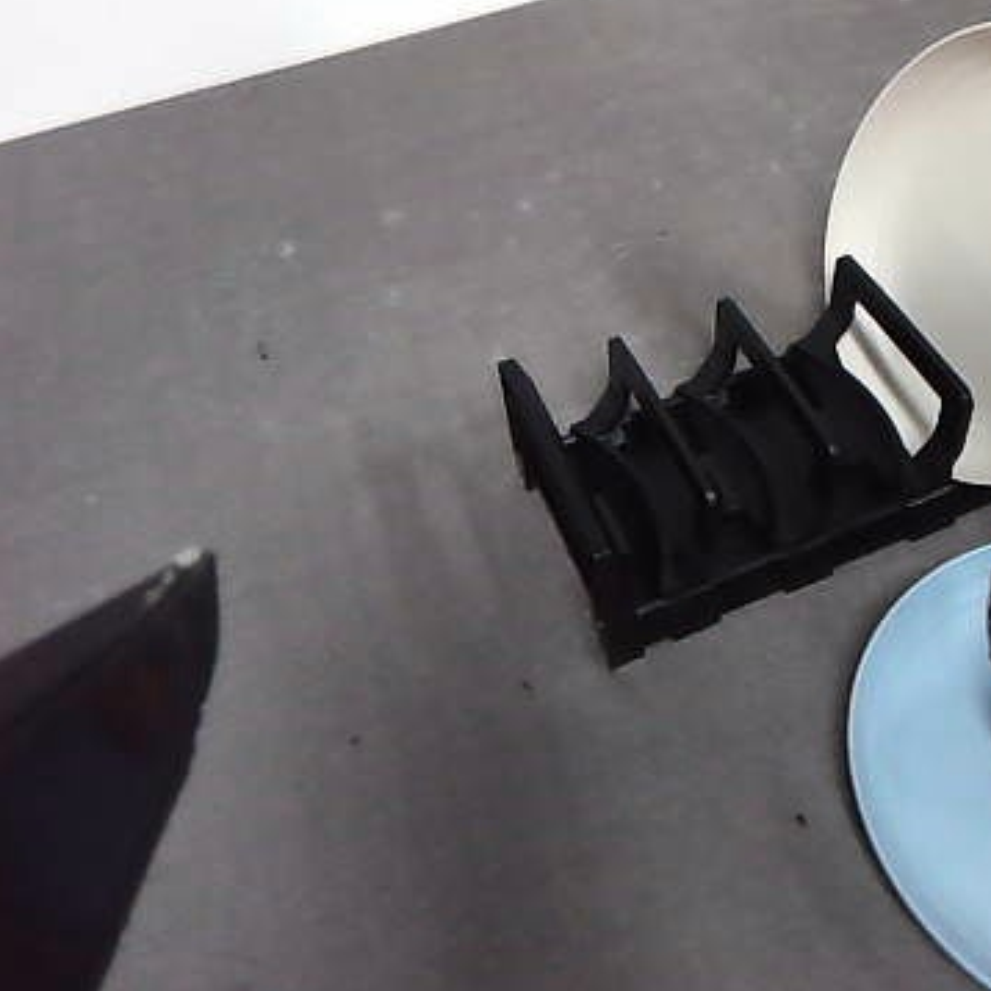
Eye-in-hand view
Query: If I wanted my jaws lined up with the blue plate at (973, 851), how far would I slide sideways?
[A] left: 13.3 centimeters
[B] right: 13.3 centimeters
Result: B
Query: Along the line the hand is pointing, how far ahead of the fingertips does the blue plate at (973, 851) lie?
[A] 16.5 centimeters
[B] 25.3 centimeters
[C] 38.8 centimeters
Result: B
